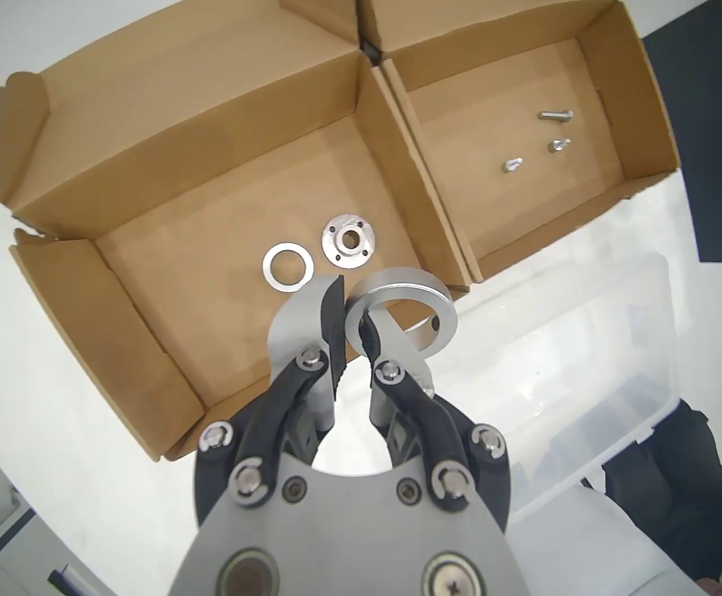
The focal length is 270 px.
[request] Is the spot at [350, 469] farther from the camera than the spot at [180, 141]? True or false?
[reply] True.
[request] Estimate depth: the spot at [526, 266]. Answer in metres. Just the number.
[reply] 0.336
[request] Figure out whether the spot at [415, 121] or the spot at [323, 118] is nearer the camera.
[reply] spot at [415, 121]
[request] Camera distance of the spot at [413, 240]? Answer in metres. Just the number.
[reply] 0.295
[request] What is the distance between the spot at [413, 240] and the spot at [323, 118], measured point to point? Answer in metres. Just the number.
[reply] 0.153
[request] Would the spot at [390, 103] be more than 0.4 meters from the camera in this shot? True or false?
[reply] False.
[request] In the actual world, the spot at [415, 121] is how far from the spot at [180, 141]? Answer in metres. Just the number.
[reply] 0.194
